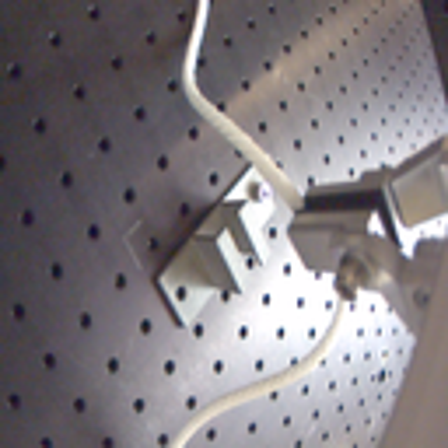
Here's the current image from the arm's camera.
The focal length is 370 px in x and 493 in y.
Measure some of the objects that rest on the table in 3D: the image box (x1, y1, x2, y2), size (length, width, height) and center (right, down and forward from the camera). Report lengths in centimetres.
- metal mounting bracket: [158, 168, 273, 326], [8.6, 4.0, 2.9], [0.6, 1.2, 21.4] cm

